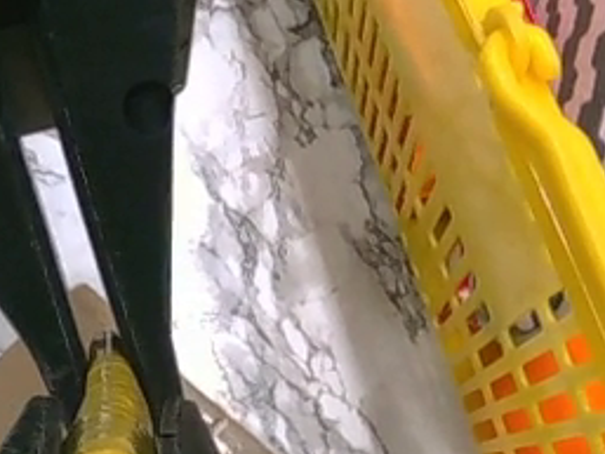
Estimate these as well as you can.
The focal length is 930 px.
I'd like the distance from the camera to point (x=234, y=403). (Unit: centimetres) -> It's about 46.1 centimetres away.
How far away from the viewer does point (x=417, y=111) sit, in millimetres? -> I'd say 398 millimetres.
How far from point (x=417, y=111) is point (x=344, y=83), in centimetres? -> Approximately 13.7 centimetres.
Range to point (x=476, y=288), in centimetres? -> I'd say 38.6 centimetres.
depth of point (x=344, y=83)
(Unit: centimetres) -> About 52.9 centimetres from the camera.
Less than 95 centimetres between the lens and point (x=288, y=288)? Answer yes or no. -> yes
